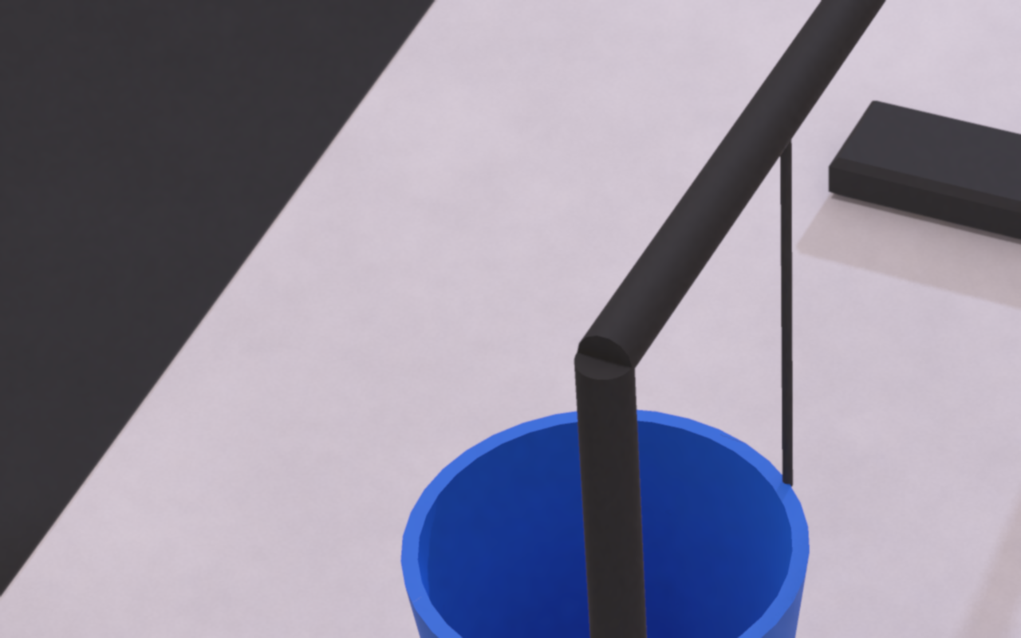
I'd like the distance from the camera to pixel [542, 340]. In cm, please. Number only.

81.3

I'd like the distance from the camera to pixel [557, 575]. In cm, please. Number only.

62.8

I'd like the distance from the camera to pixel [899, 108]. In cm, please. Number only.

85.7

I'd like the distance from the camera to pixel [445, 614]. In cm, please. Number only.

60.5

I'd like the distance from the camera to pixel [1003, 380]. In cm, please. Number only.

79.2

I'd like the distance from the camera to pixel [840, 266]. In cm, please. Number only.

82.8

Depth estimate for pixel [840, 57], please. In cm, please. Number only.

54.9

